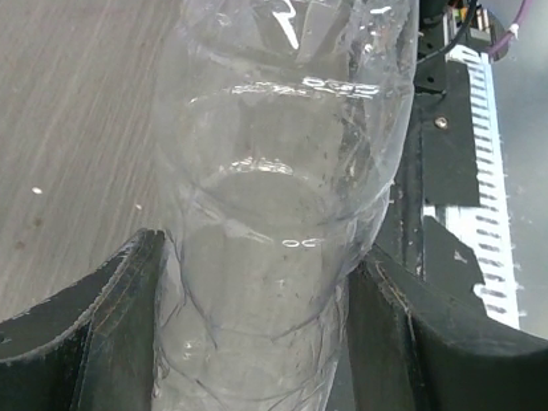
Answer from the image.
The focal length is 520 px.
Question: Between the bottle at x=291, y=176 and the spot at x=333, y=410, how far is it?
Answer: Somewhere around 21.6 centimetres.

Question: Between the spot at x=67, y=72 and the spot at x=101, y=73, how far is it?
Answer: Somewhere around 2.4 centimetres.

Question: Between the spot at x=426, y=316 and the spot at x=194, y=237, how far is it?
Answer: Somewhere around 5.6 centimetres.

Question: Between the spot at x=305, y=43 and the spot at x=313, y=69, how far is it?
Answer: Somewhere around 0.6 centimetres.

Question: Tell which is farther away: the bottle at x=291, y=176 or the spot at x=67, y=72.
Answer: The spot at x=67, y=72 is farther.

